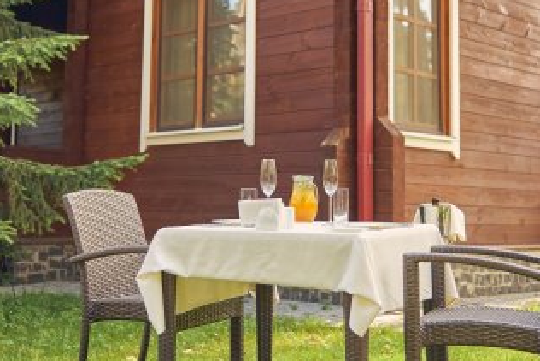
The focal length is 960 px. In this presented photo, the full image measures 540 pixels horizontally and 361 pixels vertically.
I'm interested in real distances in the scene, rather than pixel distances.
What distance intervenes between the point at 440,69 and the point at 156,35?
8.31 ft

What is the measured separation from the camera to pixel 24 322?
5951mm

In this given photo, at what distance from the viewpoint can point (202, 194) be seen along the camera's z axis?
26.4 feet

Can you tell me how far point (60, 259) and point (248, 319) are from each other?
3.46m

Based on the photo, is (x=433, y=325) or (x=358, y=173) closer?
(x=433, y=325)

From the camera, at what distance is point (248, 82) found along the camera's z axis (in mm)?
7610

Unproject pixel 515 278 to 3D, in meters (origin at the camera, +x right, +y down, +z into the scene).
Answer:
(2.15, 0.85, 8.52)

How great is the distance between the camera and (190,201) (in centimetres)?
817

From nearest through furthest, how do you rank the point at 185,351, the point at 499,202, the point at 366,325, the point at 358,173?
the point at 366,325 < the point at 185,351 < the point at 358,173 < the point at 499,202

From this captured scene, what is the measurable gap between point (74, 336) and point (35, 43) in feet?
5.99

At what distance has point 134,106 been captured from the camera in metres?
8.71

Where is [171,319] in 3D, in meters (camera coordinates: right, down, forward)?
(-0.35, 0.50, 3.52)

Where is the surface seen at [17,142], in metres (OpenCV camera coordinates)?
(-3.02, -0.45, 11.55)

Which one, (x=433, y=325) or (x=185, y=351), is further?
(x=185, y=351)

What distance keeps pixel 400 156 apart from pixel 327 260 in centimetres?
392

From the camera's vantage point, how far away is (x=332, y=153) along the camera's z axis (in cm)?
685

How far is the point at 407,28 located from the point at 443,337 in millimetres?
4805

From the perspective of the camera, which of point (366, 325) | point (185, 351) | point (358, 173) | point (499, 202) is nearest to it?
point (366, 325)

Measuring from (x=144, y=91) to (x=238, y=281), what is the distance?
5205 mm

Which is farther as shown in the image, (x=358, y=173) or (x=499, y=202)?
(x=499, y=202)

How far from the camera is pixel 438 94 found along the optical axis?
7.99 metres

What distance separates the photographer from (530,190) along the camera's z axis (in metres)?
8.95

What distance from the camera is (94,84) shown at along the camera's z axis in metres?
9.15
